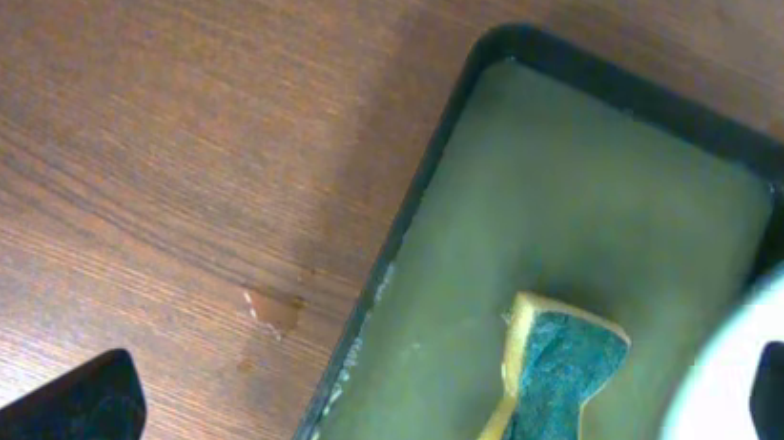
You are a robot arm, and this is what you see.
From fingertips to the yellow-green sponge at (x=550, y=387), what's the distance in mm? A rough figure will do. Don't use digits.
Two hundred eleven millimetres.
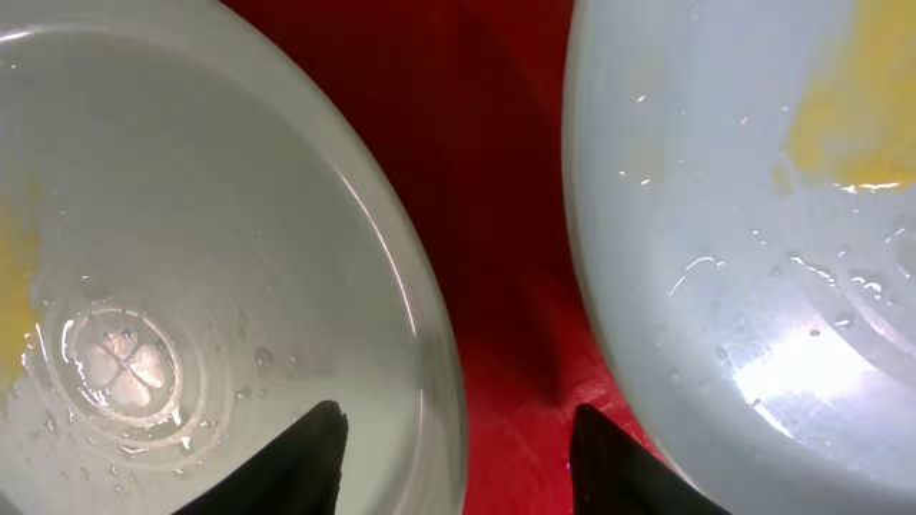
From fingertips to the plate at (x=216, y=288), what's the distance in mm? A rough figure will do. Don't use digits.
Sixty-five millimetres.
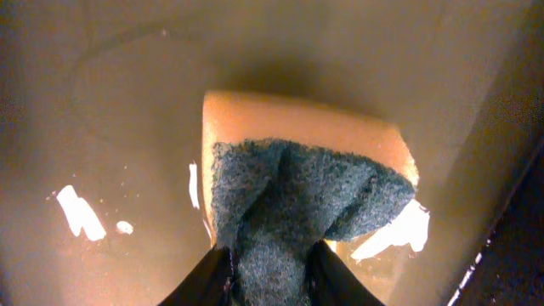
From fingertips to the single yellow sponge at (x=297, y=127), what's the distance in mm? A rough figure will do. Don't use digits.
Forty-nine millimetres.
